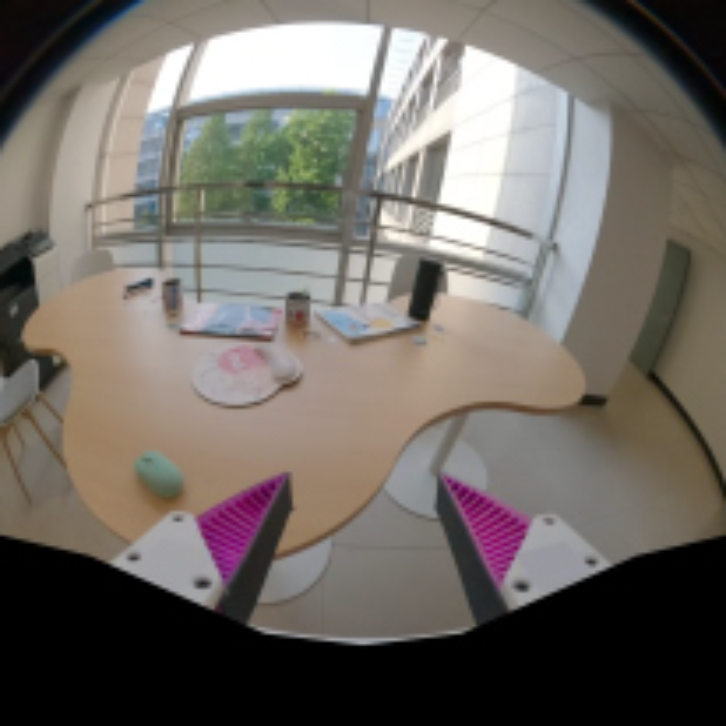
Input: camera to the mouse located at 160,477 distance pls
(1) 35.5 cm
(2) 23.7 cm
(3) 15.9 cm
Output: (1)
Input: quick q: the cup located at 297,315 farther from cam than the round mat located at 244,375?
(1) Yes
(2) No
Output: (1)
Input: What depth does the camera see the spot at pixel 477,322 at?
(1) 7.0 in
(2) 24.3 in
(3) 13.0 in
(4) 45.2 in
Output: (4)
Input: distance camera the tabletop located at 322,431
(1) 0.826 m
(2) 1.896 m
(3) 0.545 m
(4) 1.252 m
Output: (3)
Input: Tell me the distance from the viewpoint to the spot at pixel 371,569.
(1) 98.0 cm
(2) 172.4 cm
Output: (1)
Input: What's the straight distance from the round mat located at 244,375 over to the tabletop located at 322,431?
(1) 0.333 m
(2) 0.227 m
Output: (2)
